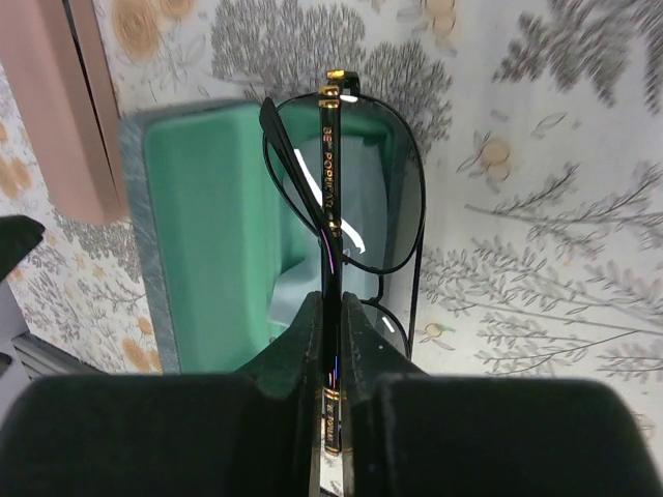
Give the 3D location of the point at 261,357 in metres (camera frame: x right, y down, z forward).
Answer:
(-0.016, 0.023, 0.088)

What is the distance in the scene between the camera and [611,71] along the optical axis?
13.2 cm

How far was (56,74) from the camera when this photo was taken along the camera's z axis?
23.6cm

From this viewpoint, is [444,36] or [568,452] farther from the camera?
[444,36]

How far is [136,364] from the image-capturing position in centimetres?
41.3

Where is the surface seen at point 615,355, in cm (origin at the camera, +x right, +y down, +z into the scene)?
(11.6, 4.3, 16.7)

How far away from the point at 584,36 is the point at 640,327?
11.1 centimetres

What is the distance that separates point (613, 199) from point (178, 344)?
7.34 inches

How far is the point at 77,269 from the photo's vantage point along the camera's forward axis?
39.8 centimetres

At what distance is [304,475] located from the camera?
0.072 m

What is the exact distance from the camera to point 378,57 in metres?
0.169

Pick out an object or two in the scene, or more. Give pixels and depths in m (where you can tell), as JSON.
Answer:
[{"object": "thin dark-framed sunglasses", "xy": [357, 198], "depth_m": 0.171}, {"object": "pink case", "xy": [67, 115], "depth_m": 0.247}, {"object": "open grey-blue case", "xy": [212, 217], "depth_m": 0.185}, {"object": "light blue cloth", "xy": [301, 285]}]

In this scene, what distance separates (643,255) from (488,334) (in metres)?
0.072

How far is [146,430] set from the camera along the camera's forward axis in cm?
3.1

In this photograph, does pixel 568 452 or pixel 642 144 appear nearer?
pixel 568 452

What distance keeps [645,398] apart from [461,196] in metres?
0.113

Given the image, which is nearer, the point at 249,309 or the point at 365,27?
the point at 365,27

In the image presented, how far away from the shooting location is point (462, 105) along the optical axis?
159mm
